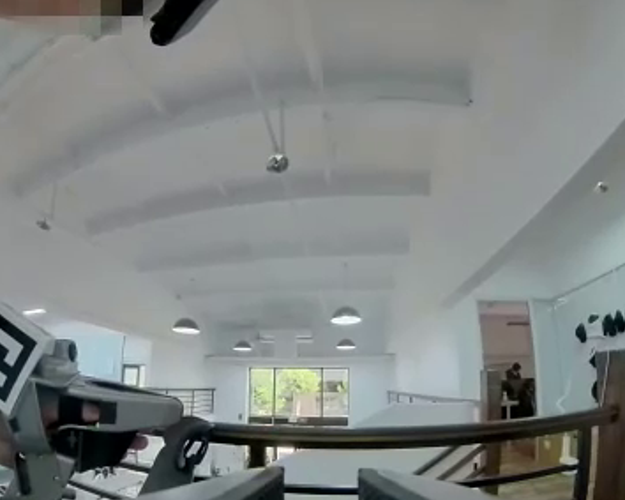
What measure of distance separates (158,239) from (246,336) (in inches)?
122.36

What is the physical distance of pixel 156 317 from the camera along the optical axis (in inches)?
206.27

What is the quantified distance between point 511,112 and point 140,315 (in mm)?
6361

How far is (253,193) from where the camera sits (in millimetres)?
3671

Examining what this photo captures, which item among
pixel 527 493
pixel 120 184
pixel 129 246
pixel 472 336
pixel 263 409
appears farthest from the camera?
pixel 263 409

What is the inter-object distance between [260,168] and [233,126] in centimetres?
65.6

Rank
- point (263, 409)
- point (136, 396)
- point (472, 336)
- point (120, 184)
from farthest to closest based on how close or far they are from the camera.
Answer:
point (263, 409), point (120, 184), point (472, 336), point (136, 396)

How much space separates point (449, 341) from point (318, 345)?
131.06 inches

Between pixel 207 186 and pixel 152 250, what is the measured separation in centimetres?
191.3

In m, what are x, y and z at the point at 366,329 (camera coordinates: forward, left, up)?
(5.887, -1.257, -1.802)

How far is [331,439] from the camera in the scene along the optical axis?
0.745 metres

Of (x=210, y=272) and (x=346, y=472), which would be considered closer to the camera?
(x=346, y=472)

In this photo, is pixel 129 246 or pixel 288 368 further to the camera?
pixel 288 368

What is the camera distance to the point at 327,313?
242.95 inches

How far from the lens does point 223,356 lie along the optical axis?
19.261 feet

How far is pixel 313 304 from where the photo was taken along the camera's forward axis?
618.9cm

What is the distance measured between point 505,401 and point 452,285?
3649 millimetres

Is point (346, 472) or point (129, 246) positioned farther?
point (129, 246)

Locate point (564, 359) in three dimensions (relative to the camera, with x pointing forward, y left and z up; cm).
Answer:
(253.2, -341.7, -121.4)

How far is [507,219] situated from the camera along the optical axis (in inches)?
66.56

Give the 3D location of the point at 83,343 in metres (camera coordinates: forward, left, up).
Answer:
(4.887, 5.390, -1.786)

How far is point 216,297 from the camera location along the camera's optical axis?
5.664 metres

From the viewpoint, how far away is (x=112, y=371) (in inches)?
194.37
